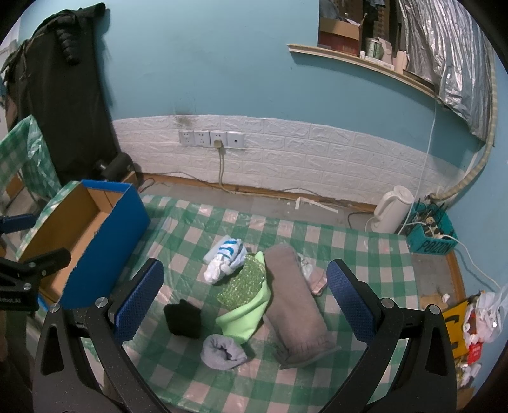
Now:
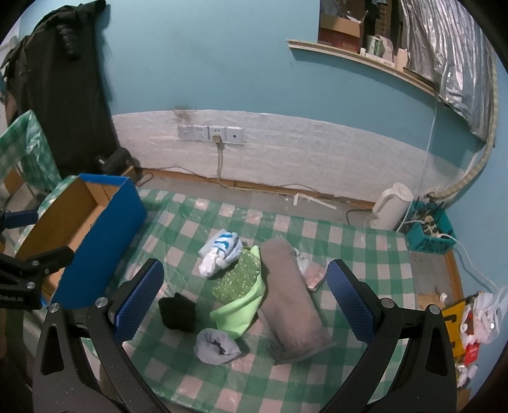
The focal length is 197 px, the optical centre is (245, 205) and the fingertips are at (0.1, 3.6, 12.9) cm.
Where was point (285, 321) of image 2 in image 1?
[289, 326]
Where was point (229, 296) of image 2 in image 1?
[234, 303]
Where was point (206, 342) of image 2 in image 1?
[212, 348]
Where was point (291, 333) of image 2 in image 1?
[296, 337]
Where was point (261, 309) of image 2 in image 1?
[266, 314]
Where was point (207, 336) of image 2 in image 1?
[213, 342]
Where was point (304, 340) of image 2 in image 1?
[309, 344]
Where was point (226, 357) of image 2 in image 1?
[233, 363]
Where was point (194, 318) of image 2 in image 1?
[199, 325]
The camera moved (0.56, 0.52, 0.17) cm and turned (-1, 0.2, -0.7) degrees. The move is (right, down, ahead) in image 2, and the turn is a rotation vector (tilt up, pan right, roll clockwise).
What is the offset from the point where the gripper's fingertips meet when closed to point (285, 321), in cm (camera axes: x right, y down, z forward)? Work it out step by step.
Same point in image 1: (289, 326)
Lens distortion: too large to triangulate
Estimated depth ≈ 22.5 cm
Right of the camera ≈ 5.3 cm
Down from the camera ≈ 15.4 cm
From the fingertips = (right, down, depth) − fingertips = (5.3, 15.4, 22.5) − (0.1, 3.6, 12.9) = (5.2, 11.8, 9.6) cm
Between the fingers? no
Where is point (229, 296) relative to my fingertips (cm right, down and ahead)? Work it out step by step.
Same point in image 1: (234, 303)
Lens distortion: small
Without the rotation = (234, 303) rotated by (1, -0.2, 0.7) degrees = (232, 299)
Parallax in x = 232 − 229 = 3 px, too small to triangulate
Estimated depth ≈ 29.2 cm
Right of the camera ≈ -2.6 cm
Down from the camera ≈ 14.7 cm
From the fingertips = (right, down, depth) − fingertips = (-2.6, 14.7, 29.2) − (0.1, 3.6, 12.9) = (-2.7, 11.1, 16.3) cm
Between the fingers? no
